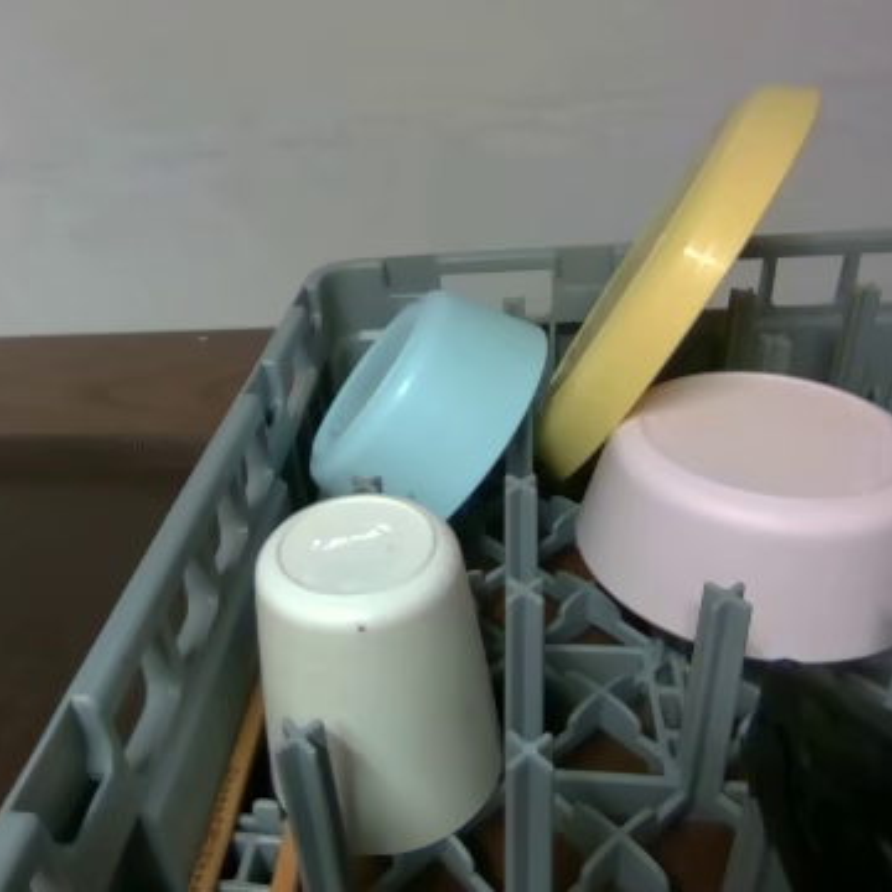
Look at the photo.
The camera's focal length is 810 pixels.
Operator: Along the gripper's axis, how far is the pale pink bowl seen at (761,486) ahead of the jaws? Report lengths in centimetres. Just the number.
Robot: 14
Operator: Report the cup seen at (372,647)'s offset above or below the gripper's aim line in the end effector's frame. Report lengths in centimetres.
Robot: down 6
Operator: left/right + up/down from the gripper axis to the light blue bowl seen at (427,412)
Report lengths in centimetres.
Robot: right 3 / down 4
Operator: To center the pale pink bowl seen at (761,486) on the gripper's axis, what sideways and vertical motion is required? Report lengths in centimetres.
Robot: right 13 / down 4
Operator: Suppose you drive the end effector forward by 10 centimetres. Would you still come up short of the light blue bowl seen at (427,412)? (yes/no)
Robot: yes
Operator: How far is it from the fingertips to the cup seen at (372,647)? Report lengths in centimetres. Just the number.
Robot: 11
